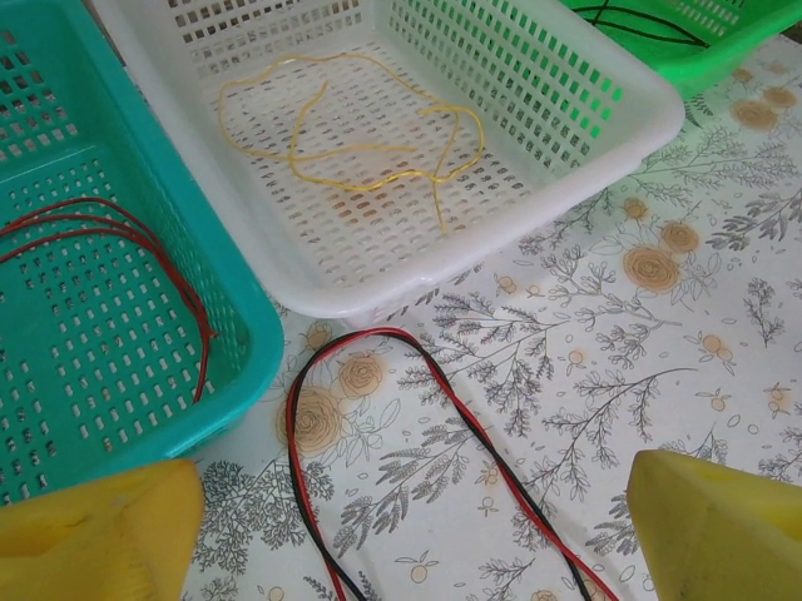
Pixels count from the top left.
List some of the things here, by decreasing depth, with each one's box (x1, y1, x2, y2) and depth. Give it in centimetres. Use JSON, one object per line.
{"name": "red and black wire", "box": [0, 197, 217, 404], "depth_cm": 34.9}
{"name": "white plastic basket", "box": [94, 0, 684, 326], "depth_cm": 34.1}
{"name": "red wire", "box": [0, 214, 206, 318], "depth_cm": 31.7}
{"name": "teal plastic basket", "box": [0, 0, 283, 505], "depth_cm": 30.7}
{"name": "red wire", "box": [0, 228, 213, 404], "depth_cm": 30.0}

